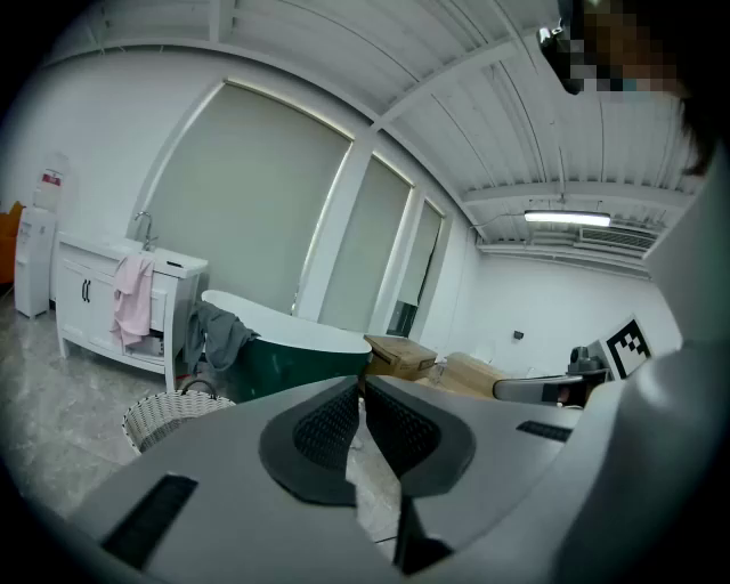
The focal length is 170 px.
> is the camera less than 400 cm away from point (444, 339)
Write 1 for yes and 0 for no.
1
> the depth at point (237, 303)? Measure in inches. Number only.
45.1
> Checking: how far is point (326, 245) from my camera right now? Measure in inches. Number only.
60.2
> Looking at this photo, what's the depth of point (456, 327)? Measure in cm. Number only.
300.4
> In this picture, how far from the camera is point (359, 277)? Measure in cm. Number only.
194.8
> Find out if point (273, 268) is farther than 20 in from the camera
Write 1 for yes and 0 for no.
1
